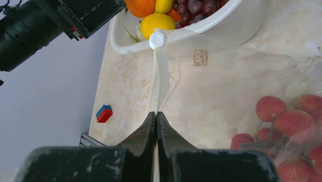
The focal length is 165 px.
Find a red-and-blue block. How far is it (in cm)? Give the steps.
Pixel: (104, 113)
Endpoints: (97, 122), (110, 106)
Apparent size = sqrt((110 - 97)**2 + (122 - 106)**2) = 21 px
True size ~ 7.8 cm
Distance = focal length * true size / apparent size = 165 * 7.8 / 21 = 61.3 cm
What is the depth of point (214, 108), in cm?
32.5
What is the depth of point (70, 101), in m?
0.723
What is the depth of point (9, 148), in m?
0.589
